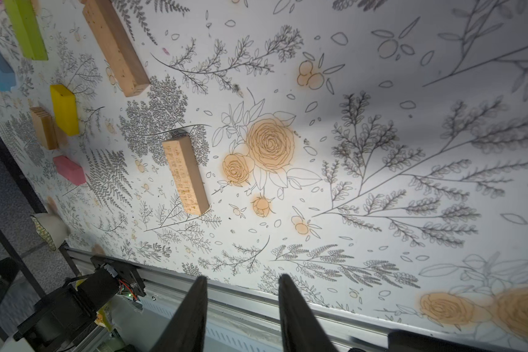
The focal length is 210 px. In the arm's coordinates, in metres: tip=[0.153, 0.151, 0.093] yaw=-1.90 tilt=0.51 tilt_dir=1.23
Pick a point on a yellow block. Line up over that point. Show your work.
Yellow block: pixel (63, 97)
Going straight down, the gripper lands at: (296, 192)
Gap right in the image: about -0.302 m
Gap up in the image: about 0.046 m
Image right, in the arm's axes = (cos(yaw), sin(yaw)) = (cos(-1.90), sin(-1.90)) = (-0.323, -0.946)
Image up, in the arm's axes = (-sin(yaw), cos(yaw)) = (0.946, -0.323)
Move = gap right * image right + gap up * image up = -0.302 * (-0.323, -0.946) + 0.046 * (0.946, -0.323) = (0.141, 0.271) m
New position = tip + move = (0.153, 0.151) + (0.141, 0.271) = (0.294, 0.422) m
Length of the move = sqrt(0.141^2 + 0.271^2) = 0.305 m
Lined up to begin with (within 0.02 m)? 0.305 >= 0.02, so no
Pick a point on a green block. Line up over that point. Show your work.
Green block: pixel (18, 5)
Going straight down, the gripper lands at: (296, 192)
Gap right in the image: about -0.333 m
Gap up in the image: about 0.138 m
Image right, in the arm's axes = (cos(yaw), sin(yaw)) = (cos(-1.90), sin(-1.90)) = (-0.323, -0.946)
Image up, in the arm's axes = (-sin(yaw), cos(yaw)) = (0.946, -0.323)
Move = gap right * image right + gap up * image up = -0.333 * (-0.323, -0.946) + 0.138 * (0.946, -0.323) = (0.238, 0.270) m
New position = tip + move = (0.153, 0.151) + (0.238, 0.270) = (0.391, 0.421) m
Length of the move = sqrt(0.238^2 + 0.270^2) = 0.360 m
Lined up to begin with (within 0.02 m)? 0.360 >= 0.02, so no
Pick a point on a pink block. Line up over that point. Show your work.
Pink block: pixel (67, 167)
Going straight down, the gripper lands at: (296, 192)
Gap right in the image: about -0.370 m
Gap up in the image: about -0.063 m (measured in the arm's xy plane; from this camera angle, the point appears above the landing spot)
Image right, in the arm's axes = (cos(yaw), sin(yaw)) = (cos(-1.90), sin(-1.90)) = (-0.323, -0.946)
Image up, in the arm's axes = (-sin(yaw), cos(yaw)) = (0.946, -0.323)
Move = gap right * image right + gap up * image up = -0.370 * (-0.323, -0.946) + (-0.063) * (0.946, -0.323) = (0.060, 0.370) m
New position = tip + move = (0.153, 0.151) + (0.060, 0.370) = (0.213, 0.521) m
Length of the move = sqrt(0.060^2 + 0.370^2) = 0.375 m
Lined up to begin with (within 0.02 m)? 0.375 >= 0.02, so no
